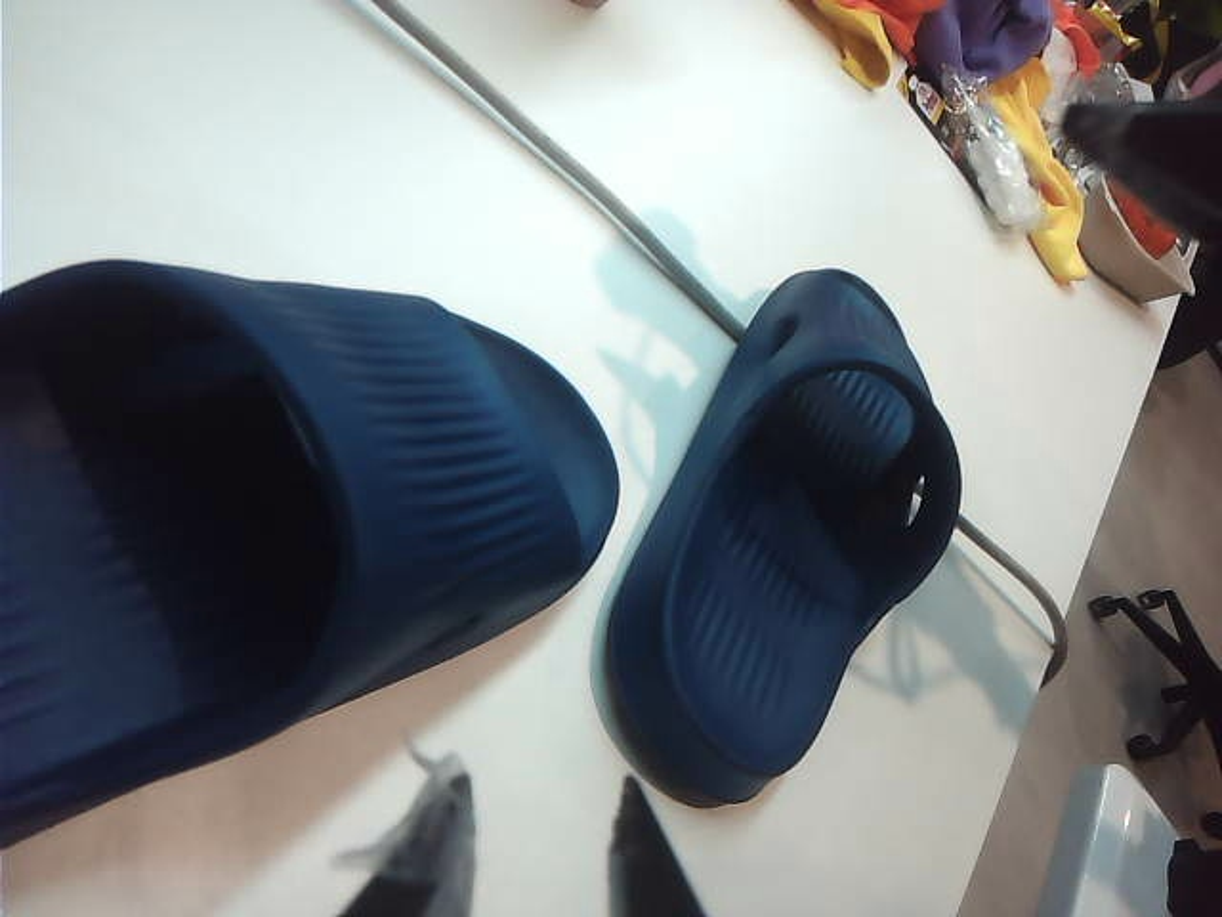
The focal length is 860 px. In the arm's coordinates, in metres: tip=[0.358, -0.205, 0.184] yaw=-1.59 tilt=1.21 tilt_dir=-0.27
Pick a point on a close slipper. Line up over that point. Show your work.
Close slipper: at (251, 537)
Going straight down, the gripper lands: below the picture
Offset right in the picture ≈ -0.021 m
Offset up in the picture ≈ 0.084 m
Picture right, in the arm's axes = (cos(yaw), sin(yaw)) = (cos(-1.59), sin(-1.59)) = (-0.019, -1.000)
Picture up, in the arm's axes = (-sin(yaw), cos(yaw)) = (1.000, -0.019)
Move = offset right · picture right + offset up · picture up = -0.021 · (-0.019, -1.000) + 0.084 · (1.000, -0.019) = (0.084, 0.019) m
New position = tip + move = (0.358, -0.205) + (0.084, 0.019) = (0.442, -0.186) m
Distance to move = √(0.084² + 0.019²) = 0.086 m
Lined up to begin with (within 0.02 m)? 0.086 ≥ 0.02, so no
